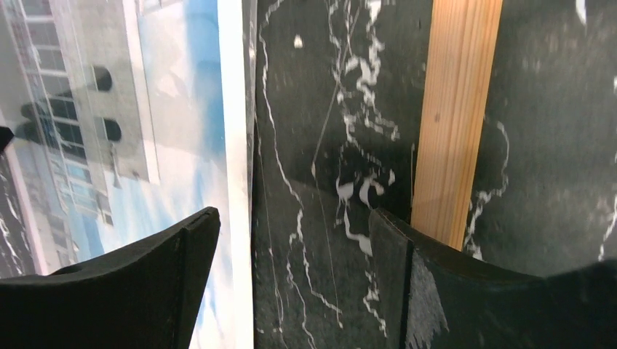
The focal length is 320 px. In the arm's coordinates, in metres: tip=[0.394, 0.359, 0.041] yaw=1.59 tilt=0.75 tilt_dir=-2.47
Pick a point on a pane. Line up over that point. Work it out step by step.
Pane: at (44, 34)
Going straight down, the gripper lands at: (312, 201)
Offset right in the image: about -0.216 m
Offset up in the image: about 0.094 m
Image right, in the arm's axes = (cos(yaw), sin(yaw)) = (cos(1.59), sin(1.59)) = (-0.019, 1.000)
Image up, in the arm's axes = (-sin(yaw), cos(yaw)) = (-1.000, -0.019)
Move = offset right * image right + offset up * image up = -0.216 * (-0.019, 1.000) + 0.094 * (-1.000, -0.019) = (-0.090, -0.218) m
Target = tip + move = (0.394, 0.359) + (-0.090, -0.218) = (0.304, 0.141) m
Length of the move = sqrt((-0.090)^2 + (-0.218)^2) = 0.236 m
Lined up to begin with (within 0.02 m)? 0.236 >= 0.02, so no
